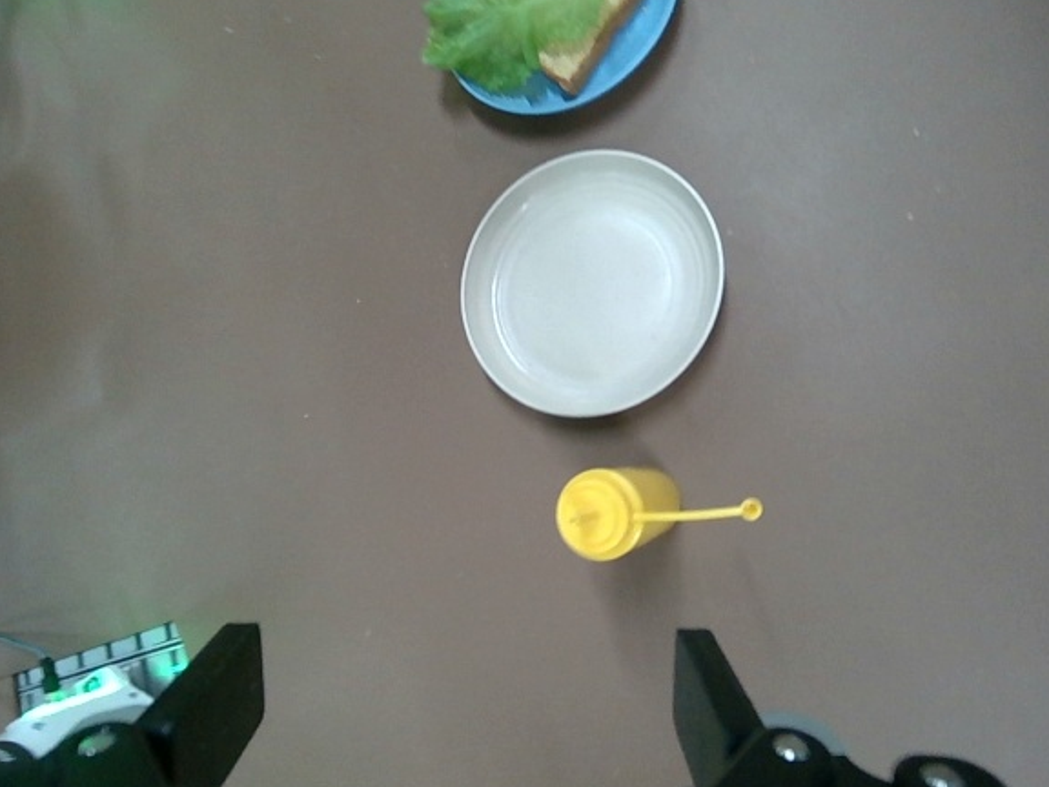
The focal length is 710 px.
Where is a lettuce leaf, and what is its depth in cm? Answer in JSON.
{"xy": [499, 10], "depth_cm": 55.3}
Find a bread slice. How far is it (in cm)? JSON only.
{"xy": [567, 64], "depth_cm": 54.9}
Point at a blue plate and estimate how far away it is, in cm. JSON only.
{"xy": [636, 39], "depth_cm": 53.9}
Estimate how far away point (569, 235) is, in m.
0.55
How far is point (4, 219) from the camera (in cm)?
81.8
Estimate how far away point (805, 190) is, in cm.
48.8
